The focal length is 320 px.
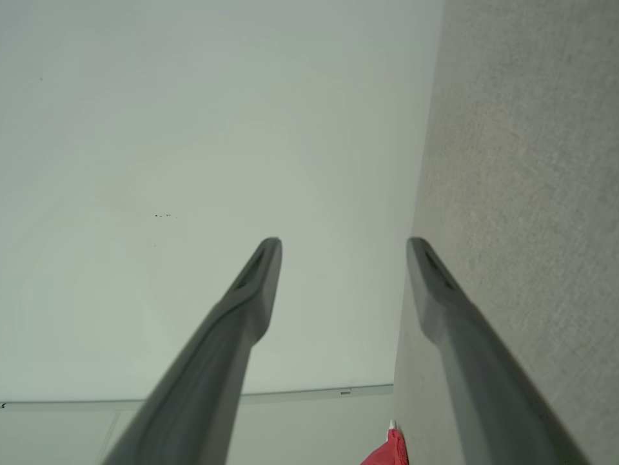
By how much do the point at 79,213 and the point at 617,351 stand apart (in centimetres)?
83.9

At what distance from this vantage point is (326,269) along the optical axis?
764mm

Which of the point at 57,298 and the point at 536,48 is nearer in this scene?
the point at 536,48

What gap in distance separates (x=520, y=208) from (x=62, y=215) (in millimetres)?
825

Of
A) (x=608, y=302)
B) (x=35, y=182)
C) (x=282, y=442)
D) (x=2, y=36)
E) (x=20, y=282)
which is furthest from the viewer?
(x=282, y=442)

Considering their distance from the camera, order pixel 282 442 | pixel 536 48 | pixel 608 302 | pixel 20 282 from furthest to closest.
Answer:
pixel 282 442
pixel 20 282
pixel 536 48
pixel 608 302

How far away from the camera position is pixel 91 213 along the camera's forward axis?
693 mm

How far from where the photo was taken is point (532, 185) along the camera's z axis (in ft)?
0.501

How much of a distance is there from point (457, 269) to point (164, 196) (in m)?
0.611

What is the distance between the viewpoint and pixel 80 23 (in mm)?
517

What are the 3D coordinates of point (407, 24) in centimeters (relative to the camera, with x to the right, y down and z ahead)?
(16.6, -35.4, 51.2)

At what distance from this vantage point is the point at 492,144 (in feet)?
0.600

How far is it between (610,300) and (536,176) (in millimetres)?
67

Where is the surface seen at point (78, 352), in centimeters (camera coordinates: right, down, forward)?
(-63.1, 33.1, 91.2)

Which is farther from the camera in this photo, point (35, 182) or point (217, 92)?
point (35, 182)

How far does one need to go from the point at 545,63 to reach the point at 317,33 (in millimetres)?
471

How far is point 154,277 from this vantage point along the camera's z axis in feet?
2.554

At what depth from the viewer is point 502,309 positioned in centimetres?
18.3

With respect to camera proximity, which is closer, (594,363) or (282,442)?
(594,363)

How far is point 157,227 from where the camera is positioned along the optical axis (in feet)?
2.339

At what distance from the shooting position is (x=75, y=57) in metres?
0.543

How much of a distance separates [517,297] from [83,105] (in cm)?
71.5

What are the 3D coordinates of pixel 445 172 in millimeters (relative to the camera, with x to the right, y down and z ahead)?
(115, -51, 255)
